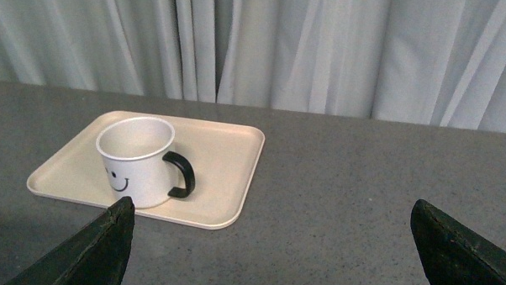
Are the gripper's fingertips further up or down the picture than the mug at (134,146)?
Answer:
down
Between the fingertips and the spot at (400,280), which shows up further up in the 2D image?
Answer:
the fingertips
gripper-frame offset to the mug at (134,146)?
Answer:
16.0 cm left, 17.2 cm down, 30.6 cm forward
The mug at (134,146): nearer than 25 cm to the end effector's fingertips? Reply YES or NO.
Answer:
NO
